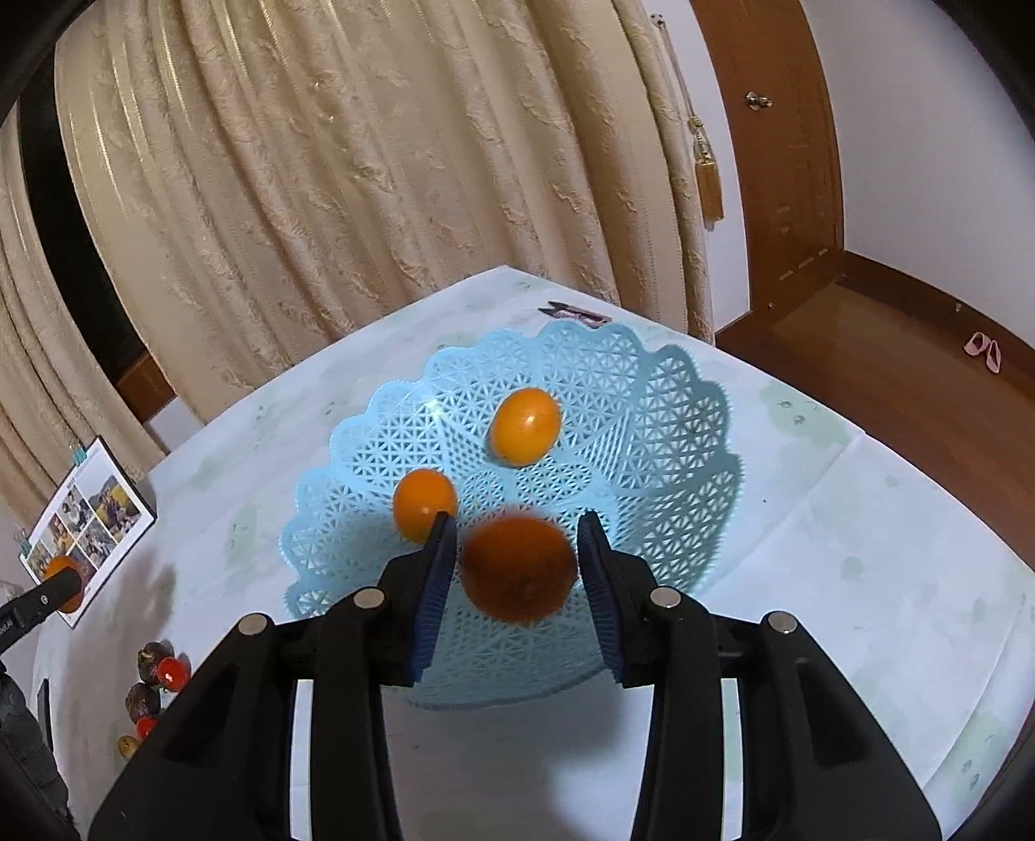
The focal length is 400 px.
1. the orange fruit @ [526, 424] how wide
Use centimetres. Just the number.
3.6
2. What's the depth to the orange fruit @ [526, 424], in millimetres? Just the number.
210
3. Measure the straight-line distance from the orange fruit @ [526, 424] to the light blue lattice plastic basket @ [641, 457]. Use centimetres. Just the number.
6.2
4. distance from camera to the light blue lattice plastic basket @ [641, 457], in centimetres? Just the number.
19.1
